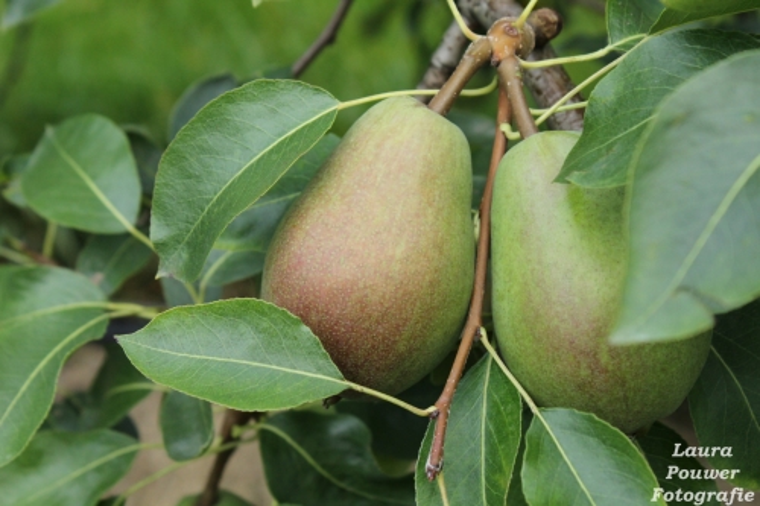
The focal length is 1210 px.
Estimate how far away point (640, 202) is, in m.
0.283
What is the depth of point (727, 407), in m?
0.401
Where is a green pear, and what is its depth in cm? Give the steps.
Position in the image: (573, 294)
Opposite edges: (509, 151), (634, 430)
Size in the image = sqrt((634 - 509)^2 + (430 - 151)^2) = 306 px
True size ≈ 8.9 cm
Depth = focal length * true size / size in the image = 1210 * 8.9 / 306 = 35.2 cm
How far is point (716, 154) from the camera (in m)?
0.290
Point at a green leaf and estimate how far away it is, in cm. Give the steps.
Position in the image: (234, 354)
Opposite edges: (119, 339), (341, 376)
Size in the image = sqrt((341 - 119)^2 + (376 - 339)^2) = 225 px
True size ≈ 6.6 cm
Depth = focal length * true size / size in the image = 1210 * 6.6 / 225 = 35.5 cm
